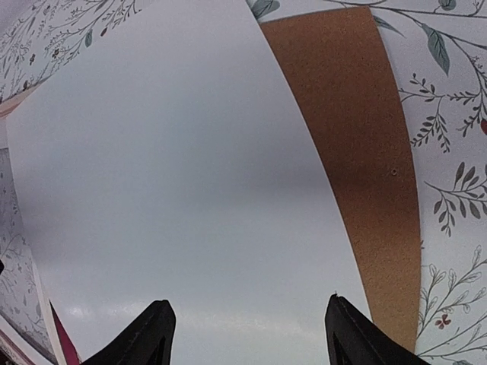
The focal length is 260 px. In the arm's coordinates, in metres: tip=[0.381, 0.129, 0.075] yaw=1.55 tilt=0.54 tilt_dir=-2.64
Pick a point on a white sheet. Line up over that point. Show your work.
White sheet: at (171, 182)
Going straight down, the gripper lands at: (277, 265)
Gap right in the picture ≈ -0.075 m
Gap up in the picture ≈ 0.054 m
Picture right, in the arm's axes = (cos(yaw), sin(yaw)) = (cos(1.55), sin(1.55)) = (0.021, 1.000)
Picture up, in the arm's axes = (-sin(yaw), cos(yaw)) = (-1.000, 0.021)
Move = gap right × picture right + gap up × picture up = -0.075 × (0.021, 1.000) + 0.054 × (-1.000, 0.021) = (-0.056, -0.074) m
Target = tip + move = (0.381, 0.129) + (-0.056, -0.074) = (0.325, 0.055) m
Distance to move = √((-0.056)² + (-0.074)²) = 0.093 m
Lined up to begin with (within 0.02 m)? 0.093 ≥ 0.02, so no
